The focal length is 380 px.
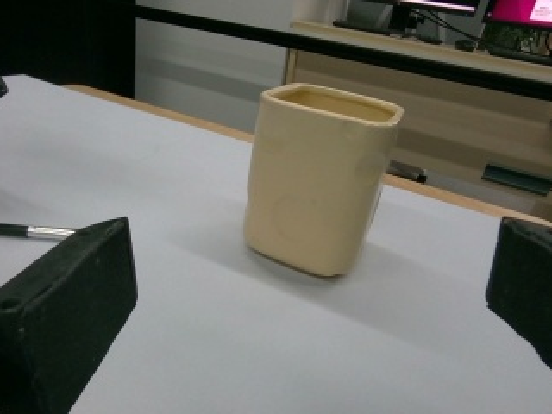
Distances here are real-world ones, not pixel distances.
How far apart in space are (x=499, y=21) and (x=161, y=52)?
4.653ft

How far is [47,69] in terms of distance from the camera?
1415mm

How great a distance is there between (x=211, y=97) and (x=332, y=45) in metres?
0.75

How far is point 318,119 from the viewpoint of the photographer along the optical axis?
20.2 centimetres

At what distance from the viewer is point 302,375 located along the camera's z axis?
181 millimetres

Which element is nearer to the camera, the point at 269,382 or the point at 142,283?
the point at 269,382

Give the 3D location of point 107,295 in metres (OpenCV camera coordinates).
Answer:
(-0.033, 0.018, 0.074)

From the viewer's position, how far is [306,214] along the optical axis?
227mm

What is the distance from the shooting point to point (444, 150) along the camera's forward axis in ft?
4.44

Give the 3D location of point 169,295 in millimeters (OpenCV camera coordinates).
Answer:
(-61, 51, 215)

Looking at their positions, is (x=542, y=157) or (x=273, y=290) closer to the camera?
(x=273, y=290)

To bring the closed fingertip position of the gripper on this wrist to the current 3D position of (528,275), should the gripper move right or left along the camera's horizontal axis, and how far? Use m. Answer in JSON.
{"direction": "right", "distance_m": 0.043}

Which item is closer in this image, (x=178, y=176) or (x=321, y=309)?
(x=321, y=309)

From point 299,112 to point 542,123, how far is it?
1.30m

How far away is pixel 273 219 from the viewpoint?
240 millimetres

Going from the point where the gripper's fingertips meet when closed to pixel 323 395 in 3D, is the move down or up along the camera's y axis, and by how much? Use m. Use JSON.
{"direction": "down", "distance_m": 0.081}

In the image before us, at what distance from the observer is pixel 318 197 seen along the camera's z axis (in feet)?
0.72

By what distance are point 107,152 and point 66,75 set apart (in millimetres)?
1347

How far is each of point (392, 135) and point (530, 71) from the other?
1.21 m

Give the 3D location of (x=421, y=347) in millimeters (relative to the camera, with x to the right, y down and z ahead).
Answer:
(81, 78, 208)

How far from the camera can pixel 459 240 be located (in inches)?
12.84

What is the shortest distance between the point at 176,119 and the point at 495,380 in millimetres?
528

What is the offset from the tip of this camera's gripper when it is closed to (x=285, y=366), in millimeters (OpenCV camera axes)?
(-5, 72, 71)

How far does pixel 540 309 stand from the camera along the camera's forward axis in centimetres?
7.4

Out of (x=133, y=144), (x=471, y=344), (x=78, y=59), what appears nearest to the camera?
(x=471, y=344)

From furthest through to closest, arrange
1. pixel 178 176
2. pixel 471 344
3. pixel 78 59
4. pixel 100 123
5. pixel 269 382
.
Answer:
pixel 78 59 > pixel 100 123 > pixel 178 176 > pixel 471 344 > pixel 269 382

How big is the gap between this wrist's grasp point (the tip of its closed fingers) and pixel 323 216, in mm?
112
